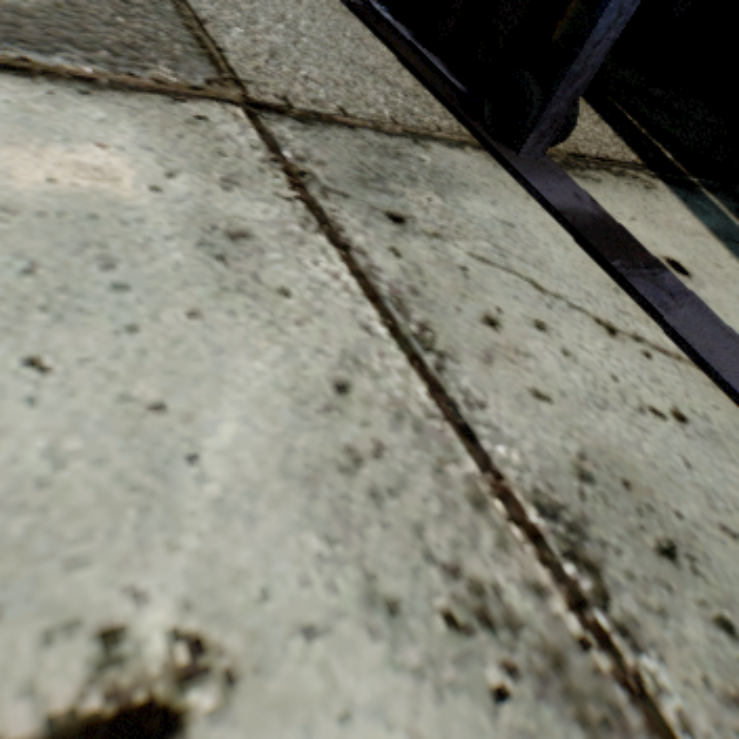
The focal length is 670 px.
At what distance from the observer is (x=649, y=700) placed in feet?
5.43

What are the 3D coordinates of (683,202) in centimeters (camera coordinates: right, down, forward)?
(225, -120, 458)

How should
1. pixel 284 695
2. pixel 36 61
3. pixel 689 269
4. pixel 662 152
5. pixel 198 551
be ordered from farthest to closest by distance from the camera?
1. pixel 662 152
2. pixel 689 269
3. pixel 36 61
4. pixel 198 551
5. pixel 284 695

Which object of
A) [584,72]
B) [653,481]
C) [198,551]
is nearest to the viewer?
[198,551]

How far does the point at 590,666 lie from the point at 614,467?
2.34ft

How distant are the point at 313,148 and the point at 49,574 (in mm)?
2111

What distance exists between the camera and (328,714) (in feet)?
4.44

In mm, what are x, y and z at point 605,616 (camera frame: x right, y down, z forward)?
(600, 606, 1769)

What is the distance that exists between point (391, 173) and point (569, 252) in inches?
37.9

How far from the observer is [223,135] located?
8.72ft

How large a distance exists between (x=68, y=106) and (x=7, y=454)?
1500 millimetres

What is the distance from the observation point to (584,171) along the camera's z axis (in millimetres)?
4189

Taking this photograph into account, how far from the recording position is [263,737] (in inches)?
50.6

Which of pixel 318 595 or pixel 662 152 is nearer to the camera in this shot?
pixel 318 595

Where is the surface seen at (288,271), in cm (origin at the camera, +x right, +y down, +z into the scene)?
(-26, -34, 221)

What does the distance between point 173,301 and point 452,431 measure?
89cm

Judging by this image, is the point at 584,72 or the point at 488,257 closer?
the point at 488,257

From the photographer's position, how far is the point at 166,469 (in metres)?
1.56

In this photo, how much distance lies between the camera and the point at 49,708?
119cm

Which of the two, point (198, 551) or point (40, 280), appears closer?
point (198, 551)

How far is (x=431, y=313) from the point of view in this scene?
2377mm

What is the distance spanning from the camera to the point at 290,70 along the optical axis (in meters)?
3.41

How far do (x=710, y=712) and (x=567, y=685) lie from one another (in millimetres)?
402
